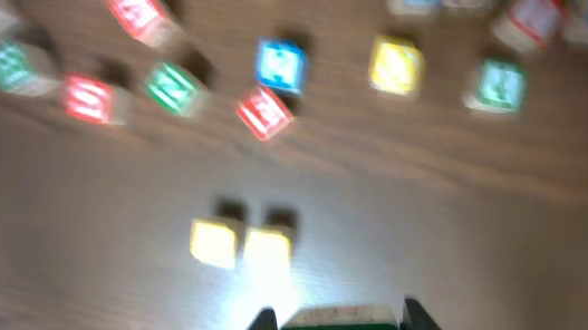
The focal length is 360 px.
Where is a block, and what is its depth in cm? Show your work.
Location: (263, 113)
Edges: (248, 125), (279, 99)
Apparent span = √((279 - 248)² + (125 - 99)²) = 40 px
Actual span ≈ 3.1 cm
Depth = focal length × actual span / apparent span = 360 × 3.1 / 40 = 27.9 cm
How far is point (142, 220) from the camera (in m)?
0.33
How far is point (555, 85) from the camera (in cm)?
29.0
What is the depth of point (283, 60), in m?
0.27
